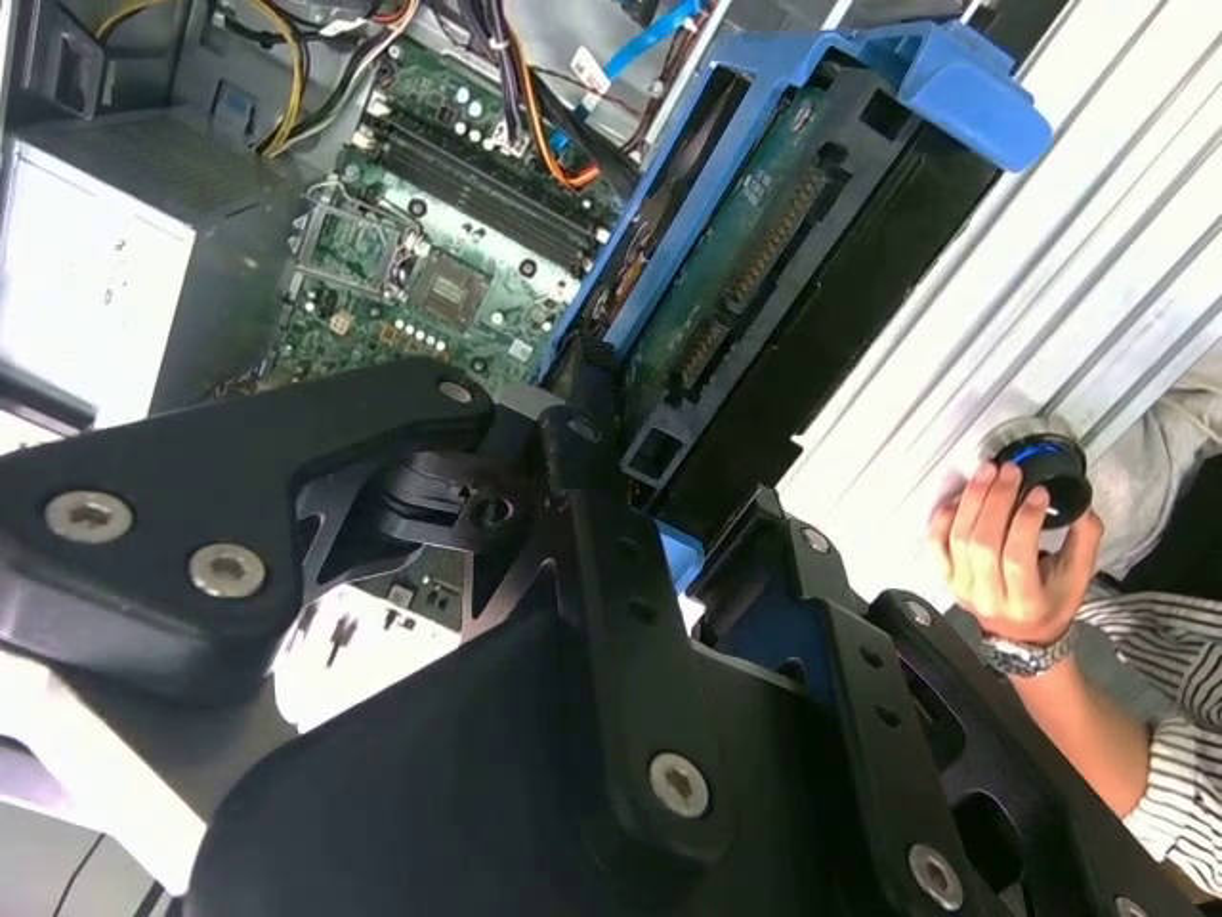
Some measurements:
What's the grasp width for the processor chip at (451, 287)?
4.0 centimetres.

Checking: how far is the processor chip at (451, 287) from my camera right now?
47.9 centimetres.

